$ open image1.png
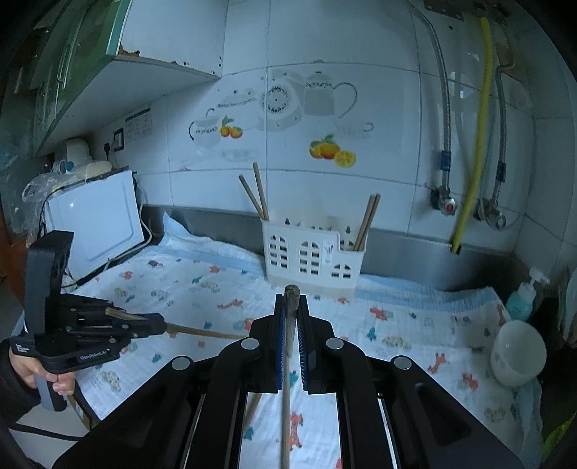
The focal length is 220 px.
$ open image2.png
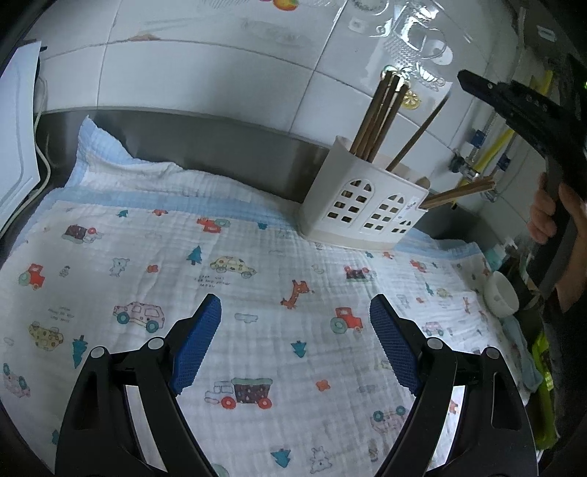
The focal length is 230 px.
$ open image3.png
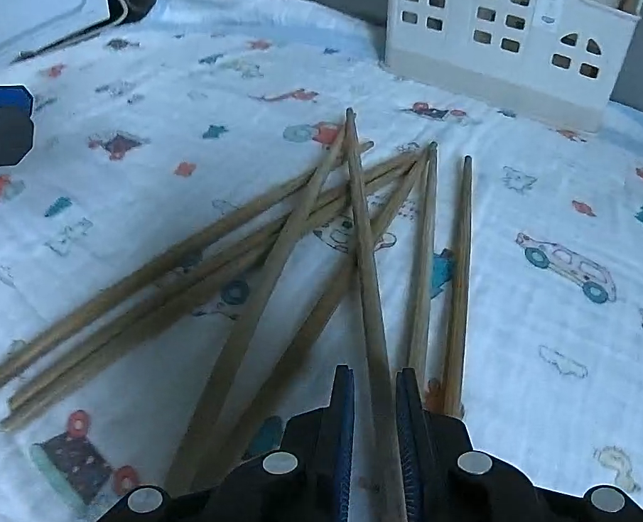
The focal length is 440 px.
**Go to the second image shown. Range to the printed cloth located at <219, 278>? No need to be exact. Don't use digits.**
twenty-three centimetres

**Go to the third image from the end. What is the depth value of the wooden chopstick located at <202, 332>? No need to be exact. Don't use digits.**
thirty-three centimetres

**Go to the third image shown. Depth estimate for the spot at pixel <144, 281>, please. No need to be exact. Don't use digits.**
eighteen centimetres

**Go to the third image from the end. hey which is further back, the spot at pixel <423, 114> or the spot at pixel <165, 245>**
the spot at pixel <165, 245>

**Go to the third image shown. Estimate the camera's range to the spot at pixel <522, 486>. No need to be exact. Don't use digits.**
seven centimetres

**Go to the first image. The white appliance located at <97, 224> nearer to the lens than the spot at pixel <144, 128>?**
yep

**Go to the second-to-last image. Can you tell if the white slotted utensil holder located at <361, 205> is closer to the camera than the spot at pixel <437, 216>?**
yep

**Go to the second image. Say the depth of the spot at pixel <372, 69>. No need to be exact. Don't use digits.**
twenty-six centimetres

